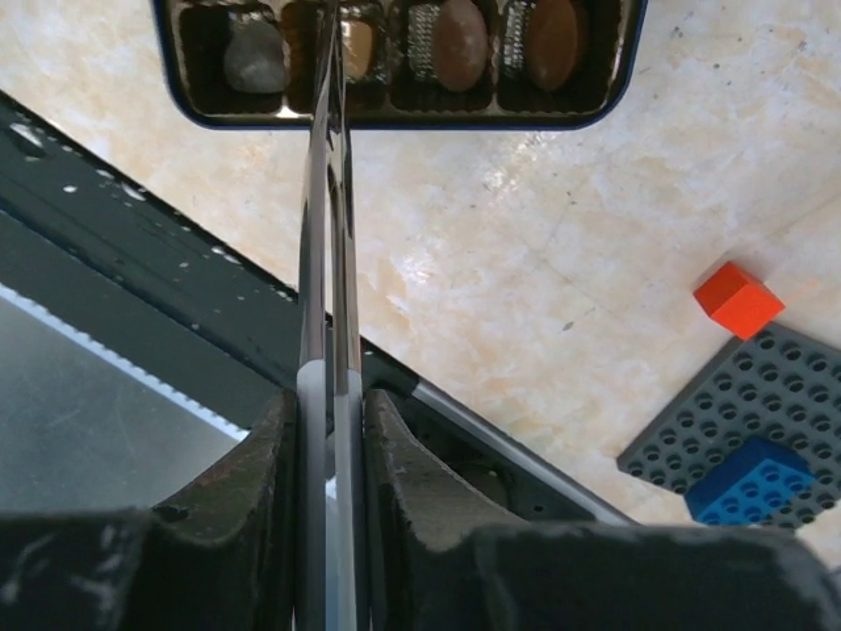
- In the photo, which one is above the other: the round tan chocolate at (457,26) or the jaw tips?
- The round tan chocolate at (457,26) appears above the jaw tips in the photo.
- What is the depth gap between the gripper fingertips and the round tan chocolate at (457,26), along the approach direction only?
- 164 mm forward.
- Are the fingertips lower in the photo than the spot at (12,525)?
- No.
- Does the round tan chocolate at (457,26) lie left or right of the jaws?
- Looks like right.
